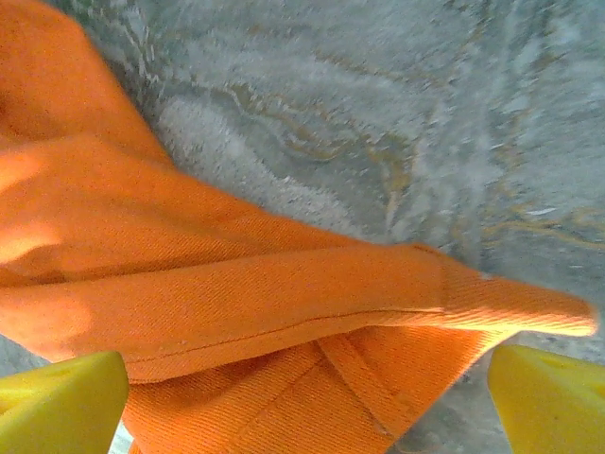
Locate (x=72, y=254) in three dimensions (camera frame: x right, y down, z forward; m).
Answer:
(-0.109, 0.013, 0.172)

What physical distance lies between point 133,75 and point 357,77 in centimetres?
16.1

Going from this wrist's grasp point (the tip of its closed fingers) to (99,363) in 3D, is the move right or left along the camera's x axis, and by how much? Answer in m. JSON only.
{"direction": "left", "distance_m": 0.048}

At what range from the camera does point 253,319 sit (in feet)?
0.45

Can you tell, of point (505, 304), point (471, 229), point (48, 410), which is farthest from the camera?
point (471, 229)

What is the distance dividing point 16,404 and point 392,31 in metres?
0.21

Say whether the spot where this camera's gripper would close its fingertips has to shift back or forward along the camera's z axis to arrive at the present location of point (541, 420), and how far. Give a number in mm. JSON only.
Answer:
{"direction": "back", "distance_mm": 18}

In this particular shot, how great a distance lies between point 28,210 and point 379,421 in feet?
0.60

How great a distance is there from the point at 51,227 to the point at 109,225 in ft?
0.09

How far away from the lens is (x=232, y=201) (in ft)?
0.62

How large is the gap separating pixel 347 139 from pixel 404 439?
0.486ft

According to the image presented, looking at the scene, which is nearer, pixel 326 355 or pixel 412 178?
pixel 326 355

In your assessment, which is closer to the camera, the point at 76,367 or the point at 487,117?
the point at 76,367

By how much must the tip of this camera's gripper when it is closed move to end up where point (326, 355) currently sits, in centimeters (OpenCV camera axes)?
(0.8, 1.7, 5.9)

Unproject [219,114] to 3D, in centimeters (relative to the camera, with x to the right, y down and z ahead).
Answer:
(-5.1, -6.9, 22.4)

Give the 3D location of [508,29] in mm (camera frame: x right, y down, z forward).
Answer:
(95, -92, 170)

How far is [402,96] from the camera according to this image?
18.5 centimetres

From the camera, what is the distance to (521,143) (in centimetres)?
16.3

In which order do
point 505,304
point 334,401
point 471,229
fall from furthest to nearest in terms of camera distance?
point 471,229, point 334,401, point 505,304

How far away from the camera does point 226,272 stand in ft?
0.48

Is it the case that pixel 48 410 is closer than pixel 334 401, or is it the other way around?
pixel 48 410

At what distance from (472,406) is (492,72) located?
15.2 cm

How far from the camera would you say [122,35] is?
10.32 inches

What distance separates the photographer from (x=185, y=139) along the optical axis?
0.23 m

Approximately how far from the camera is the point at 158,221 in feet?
0.56

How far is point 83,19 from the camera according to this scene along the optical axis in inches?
10.99

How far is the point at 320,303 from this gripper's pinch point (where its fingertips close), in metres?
0.04
